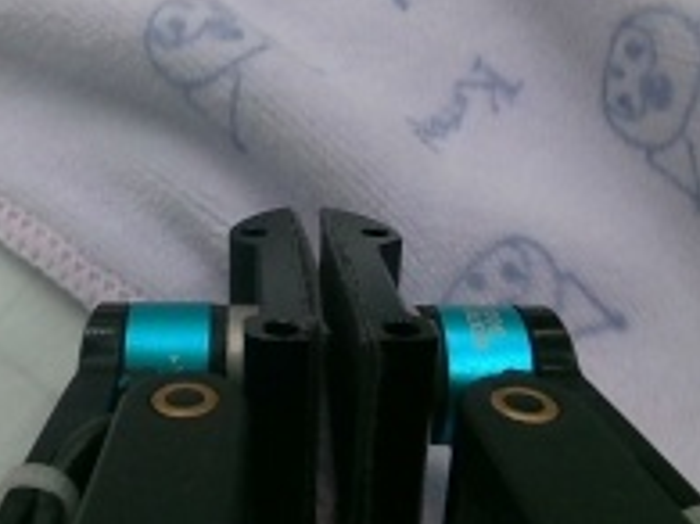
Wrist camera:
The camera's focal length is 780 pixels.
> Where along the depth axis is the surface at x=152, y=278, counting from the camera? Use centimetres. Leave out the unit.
9.8
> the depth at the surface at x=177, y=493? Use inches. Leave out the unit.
2.4
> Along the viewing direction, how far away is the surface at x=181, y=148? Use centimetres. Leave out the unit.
11.1
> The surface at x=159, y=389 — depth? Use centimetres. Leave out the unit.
7.2
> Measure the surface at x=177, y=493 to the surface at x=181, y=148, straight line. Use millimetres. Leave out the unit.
63
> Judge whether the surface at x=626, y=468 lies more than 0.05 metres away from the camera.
Yes
